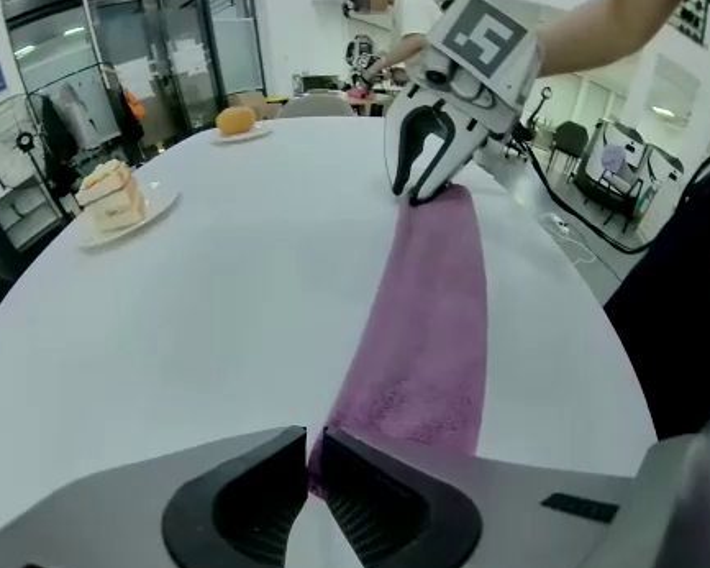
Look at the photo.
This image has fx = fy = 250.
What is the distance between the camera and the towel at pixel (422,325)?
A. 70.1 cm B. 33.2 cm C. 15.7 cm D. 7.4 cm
C. 15.7 cm
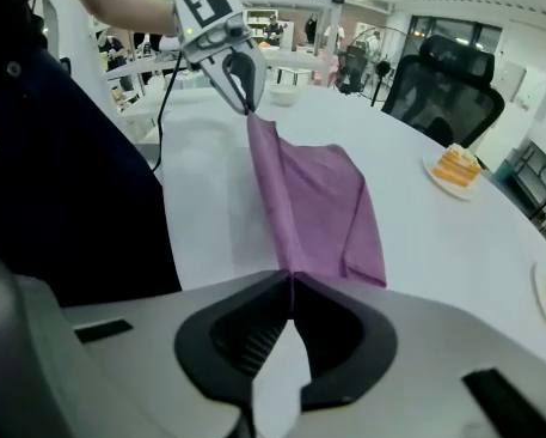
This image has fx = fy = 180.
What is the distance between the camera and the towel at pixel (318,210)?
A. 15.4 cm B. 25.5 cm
B. 25.5 cm
